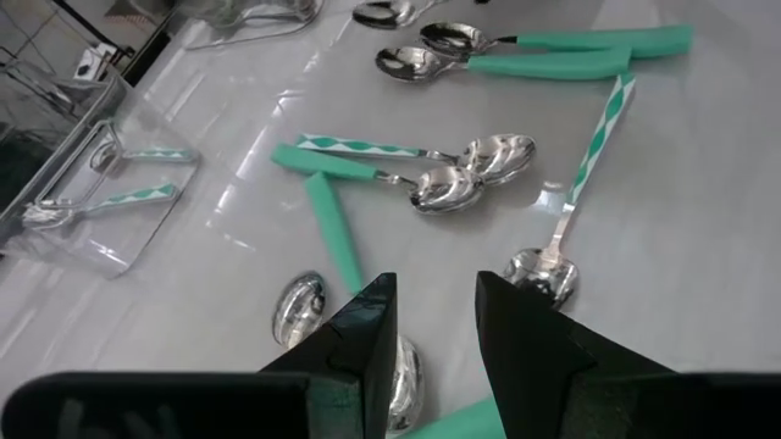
[request] Gripper yanks the teal-and-white striped handle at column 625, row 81 sideways, camera view: which way does it go, right or left?
[reply] left
[request] Would shifting the gripper slightly leftward, as seen by the camera, bring it nearer to the teal-and-white striped handle?
[reply] no
